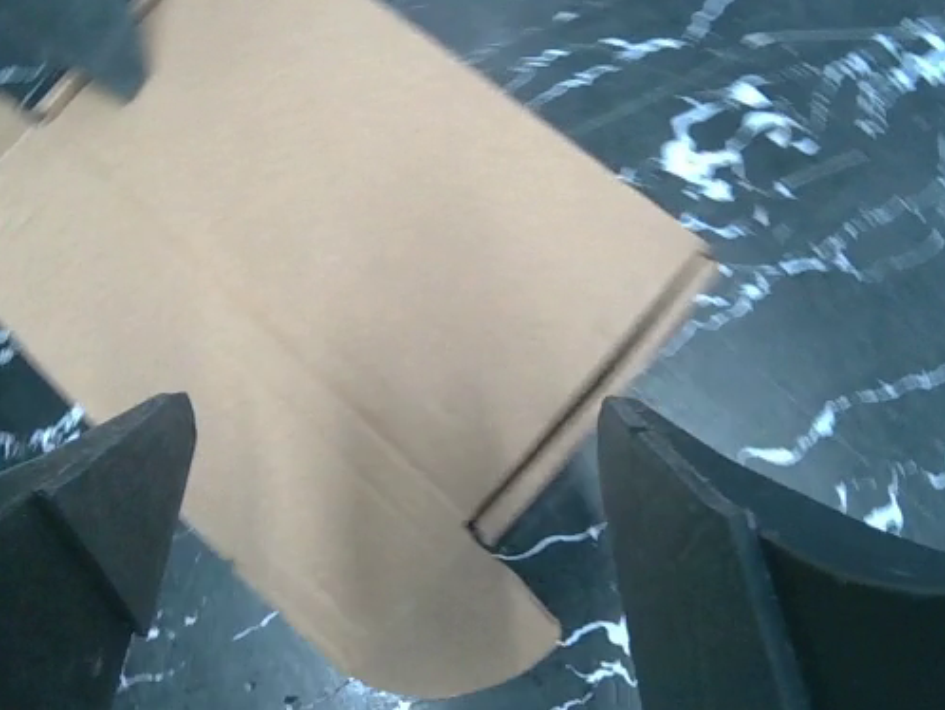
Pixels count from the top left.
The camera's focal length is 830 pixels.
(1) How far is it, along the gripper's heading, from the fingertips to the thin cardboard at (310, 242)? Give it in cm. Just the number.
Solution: 7.4
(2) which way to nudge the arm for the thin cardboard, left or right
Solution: left
